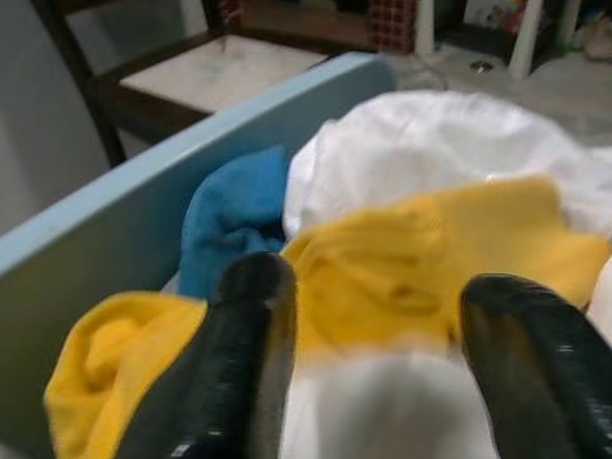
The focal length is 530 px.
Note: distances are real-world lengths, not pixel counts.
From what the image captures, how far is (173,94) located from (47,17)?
0.240 metres

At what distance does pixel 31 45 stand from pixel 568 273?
1.051 metres

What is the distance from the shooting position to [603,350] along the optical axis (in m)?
0.064

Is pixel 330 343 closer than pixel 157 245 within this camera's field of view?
Yes

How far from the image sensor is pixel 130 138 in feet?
3.532

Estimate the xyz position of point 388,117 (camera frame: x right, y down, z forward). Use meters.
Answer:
(0.047, -0.063, 0.300)

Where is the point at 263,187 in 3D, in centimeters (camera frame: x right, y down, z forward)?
(-2.3, -2.3, 30.3)

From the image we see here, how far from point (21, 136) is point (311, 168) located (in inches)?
36.29

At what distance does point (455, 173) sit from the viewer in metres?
0.261

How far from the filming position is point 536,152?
26.1 cm

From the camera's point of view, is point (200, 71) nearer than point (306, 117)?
No

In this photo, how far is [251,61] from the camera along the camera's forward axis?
99.3cm

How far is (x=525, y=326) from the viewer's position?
0.072 metres

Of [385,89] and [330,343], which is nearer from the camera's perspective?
[330,343]

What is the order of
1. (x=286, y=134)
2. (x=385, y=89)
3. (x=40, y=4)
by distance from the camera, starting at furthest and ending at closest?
1. (x=40, y=4)
2. (x=385, y=89)
3. (x=286, y=134)

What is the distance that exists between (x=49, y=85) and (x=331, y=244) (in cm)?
100.3

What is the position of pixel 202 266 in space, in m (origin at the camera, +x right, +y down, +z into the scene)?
(-0.052, 0.019, 0.277)

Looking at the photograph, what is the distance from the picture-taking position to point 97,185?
30.3 centimetres

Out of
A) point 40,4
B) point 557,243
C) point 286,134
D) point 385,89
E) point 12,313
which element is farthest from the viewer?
point 40,4

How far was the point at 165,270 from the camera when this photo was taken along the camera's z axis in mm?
315

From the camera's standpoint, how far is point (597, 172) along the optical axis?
0.242 m

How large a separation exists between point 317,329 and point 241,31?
3.313ft

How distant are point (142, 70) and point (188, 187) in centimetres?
75.8
